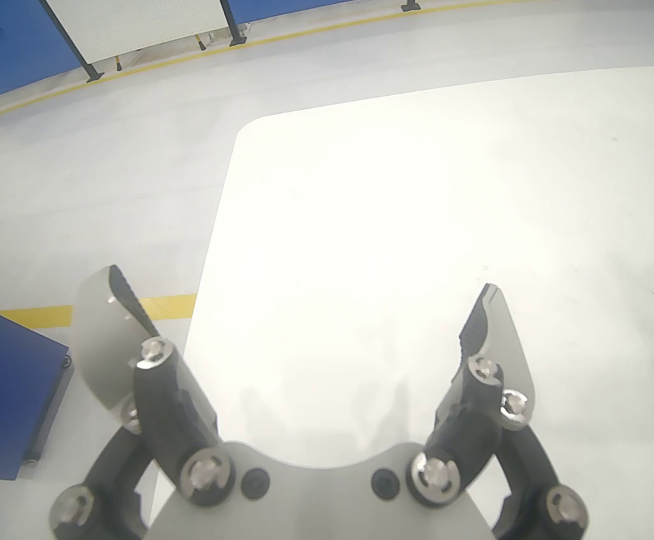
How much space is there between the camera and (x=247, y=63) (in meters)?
2.423

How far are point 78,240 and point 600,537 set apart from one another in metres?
2.024

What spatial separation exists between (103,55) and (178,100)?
147.3 centimetres

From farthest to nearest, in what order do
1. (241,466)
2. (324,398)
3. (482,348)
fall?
(324,398)
(482,348)
(241,466)

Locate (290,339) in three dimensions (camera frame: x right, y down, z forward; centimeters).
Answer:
(-3.4, 6.5, 28.6)

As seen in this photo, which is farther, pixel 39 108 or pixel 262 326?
pixel 39 108

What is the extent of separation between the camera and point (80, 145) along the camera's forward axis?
2.131 m

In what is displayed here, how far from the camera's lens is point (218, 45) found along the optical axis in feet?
9.113

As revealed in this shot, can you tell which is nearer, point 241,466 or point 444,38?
point 241,466

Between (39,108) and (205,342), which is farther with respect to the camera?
(39,108)

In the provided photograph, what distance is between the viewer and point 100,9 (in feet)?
8.040

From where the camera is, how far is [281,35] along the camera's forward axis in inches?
103.37

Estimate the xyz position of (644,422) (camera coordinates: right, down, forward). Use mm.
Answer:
(233, 112, 207)

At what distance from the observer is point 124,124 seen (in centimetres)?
218.2

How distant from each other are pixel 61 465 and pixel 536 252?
129.3 centimetres

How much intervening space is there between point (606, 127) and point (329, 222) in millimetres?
395

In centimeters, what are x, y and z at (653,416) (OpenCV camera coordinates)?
(24.2, 10.9, 20.7)

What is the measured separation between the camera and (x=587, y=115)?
409 millimetres

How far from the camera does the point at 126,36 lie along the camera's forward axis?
2.692 meters

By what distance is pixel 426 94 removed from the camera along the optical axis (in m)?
0.493

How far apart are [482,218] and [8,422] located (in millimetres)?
1246

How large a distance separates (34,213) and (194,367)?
2.229 meters

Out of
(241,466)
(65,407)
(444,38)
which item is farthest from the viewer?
(444,38)
